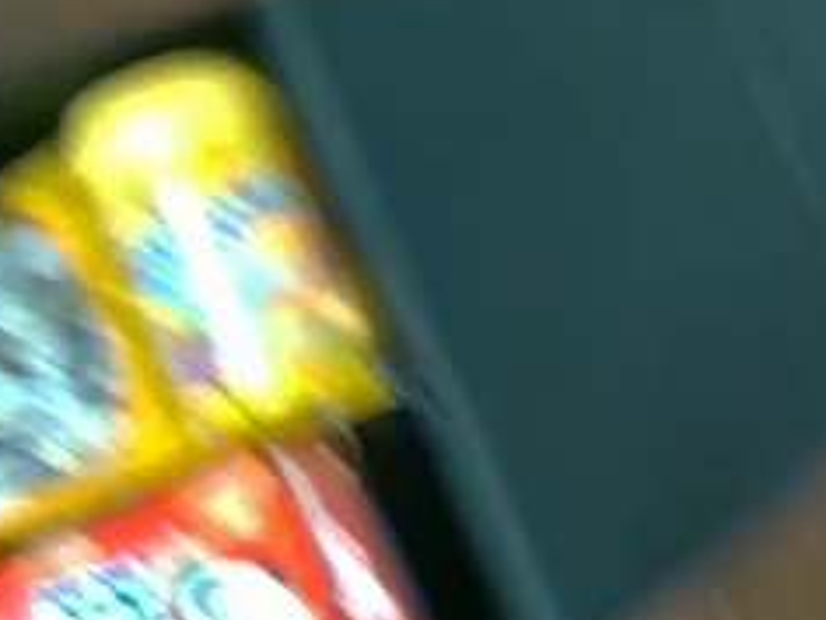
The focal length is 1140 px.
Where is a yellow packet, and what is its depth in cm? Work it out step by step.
Location: (176, 134)
Opposite edges: (142, 64), (300, 430)
Size in pixels = √((300 − 142)² + (430 − 64)²) = 399 px
Physical size ≈ 10.8 cm
Distance = focal length × physical size ÷ size in pixels = 1140 × 10.8 ÷ 399 = 30.9 cm
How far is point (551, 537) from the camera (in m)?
0.299
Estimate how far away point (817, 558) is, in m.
0.389
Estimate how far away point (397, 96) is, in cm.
32.0
